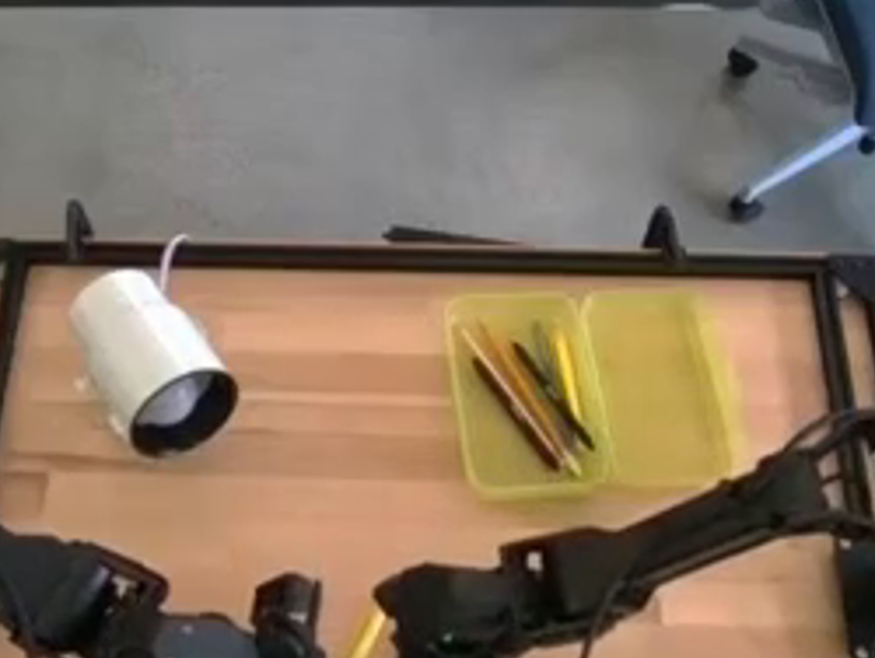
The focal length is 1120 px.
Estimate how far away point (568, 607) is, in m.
0.821
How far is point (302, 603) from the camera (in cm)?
83.4
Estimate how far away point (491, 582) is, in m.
0.841
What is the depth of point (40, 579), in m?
0.716
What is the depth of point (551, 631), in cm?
82.7
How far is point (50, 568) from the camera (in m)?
0.720
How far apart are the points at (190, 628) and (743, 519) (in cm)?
36.3
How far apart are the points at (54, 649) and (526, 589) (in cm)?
34.5
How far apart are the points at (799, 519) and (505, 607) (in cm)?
23.8
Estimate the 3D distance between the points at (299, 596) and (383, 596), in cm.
14.1
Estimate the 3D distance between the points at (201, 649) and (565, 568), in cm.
28.5
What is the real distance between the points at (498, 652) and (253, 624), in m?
0.198
